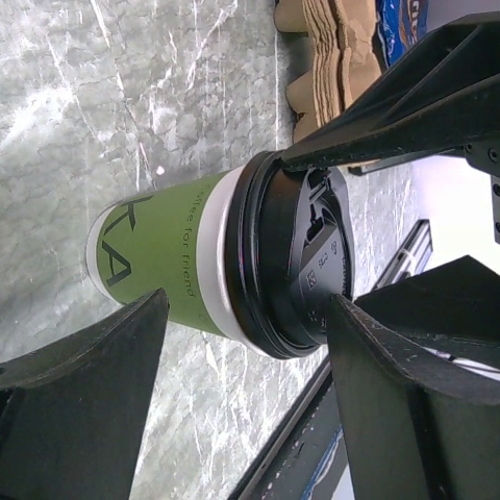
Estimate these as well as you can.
the black lid observed depth = 15 cm
L/R of the black lid w.r.t. gripper = right
